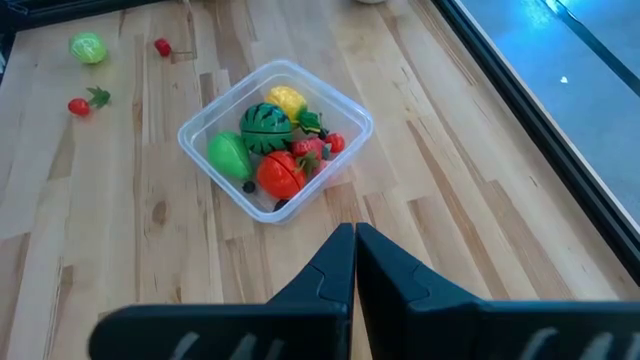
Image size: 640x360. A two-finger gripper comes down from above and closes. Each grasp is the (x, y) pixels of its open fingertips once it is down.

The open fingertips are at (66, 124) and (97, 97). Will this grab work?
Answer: Yes

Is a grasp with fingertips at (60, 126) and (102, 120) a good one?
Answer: No

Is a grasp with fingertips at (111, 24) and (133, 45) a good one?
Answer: No

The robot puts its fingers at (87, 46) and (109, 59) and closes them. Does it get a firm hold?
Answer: Yes

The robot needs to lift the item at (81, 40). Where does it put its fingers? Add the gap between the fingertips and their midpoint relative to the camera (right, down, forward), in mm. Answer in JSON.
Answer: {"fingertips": [[67, 70], [113, 36]], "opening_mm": 88, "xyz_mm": [-371, -204, 514]}

